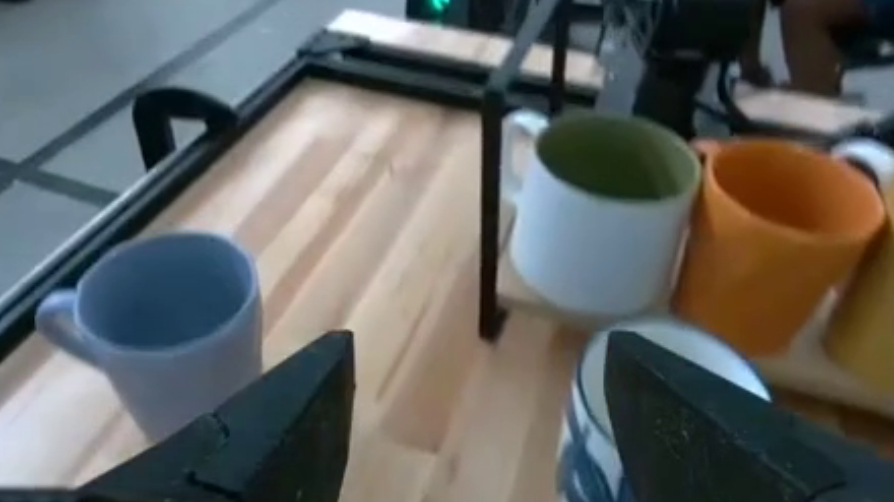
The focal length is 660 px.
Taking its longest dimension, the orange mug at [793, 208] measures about 12.3 centimeters.
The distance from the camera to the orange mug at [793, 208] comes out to 37.6 centimeters.
